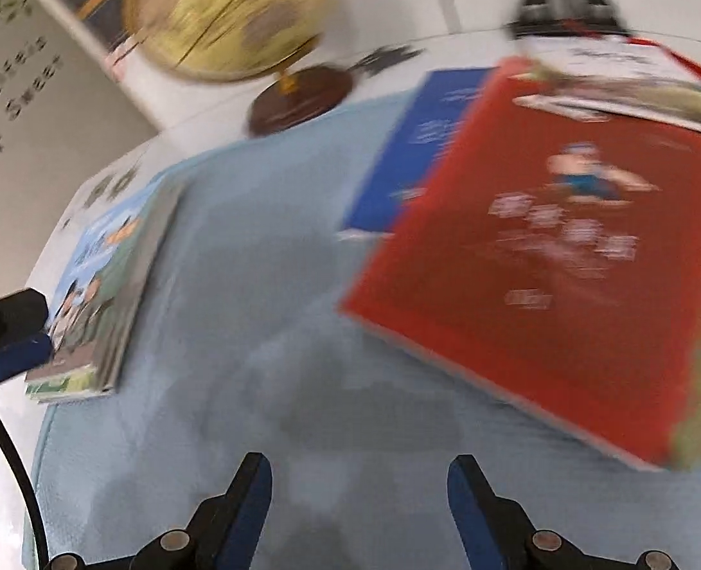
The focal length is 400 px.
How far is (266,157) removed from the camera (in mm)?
365

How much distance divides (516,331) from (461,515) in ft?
0.304

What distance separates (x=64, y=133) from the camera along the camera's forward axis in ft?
4.470

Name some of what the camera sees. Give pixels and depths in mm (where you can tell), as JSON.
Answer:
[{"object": "blue book", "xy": [417, 151], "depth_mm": 274}, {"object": "globe", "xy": [230, 4]}]

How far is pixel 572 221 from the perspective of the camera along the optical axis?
0.582 feet

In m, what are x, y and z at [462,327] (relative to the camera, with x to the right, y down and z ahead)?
(0.050, 0.018, 0.171)

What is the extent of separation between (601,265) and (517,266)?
41 millimetres

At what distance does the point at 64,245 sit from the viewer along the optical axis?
1.886 ft

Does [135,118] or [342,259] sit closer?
[342,259]

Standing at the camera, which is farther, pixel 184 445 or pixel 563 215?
pixel 184 445

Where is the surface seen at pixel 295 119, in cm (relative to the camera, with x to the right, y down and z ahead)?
(-5.7, -17.7, 39.4)

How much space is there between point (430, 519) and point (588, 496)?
0.070 metres

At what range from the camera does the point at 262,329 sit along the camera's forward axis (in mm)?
243

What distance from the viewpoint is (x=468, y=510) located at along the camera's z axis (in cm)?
8.4

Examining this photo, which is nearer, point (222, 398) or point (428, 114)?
point (222, 398)

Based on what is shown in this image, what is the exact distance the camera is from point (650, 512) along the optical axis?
10.9 cm

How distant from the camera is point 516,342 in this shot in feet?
0.518

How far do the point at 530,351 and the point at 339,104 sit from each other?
341 millimetres
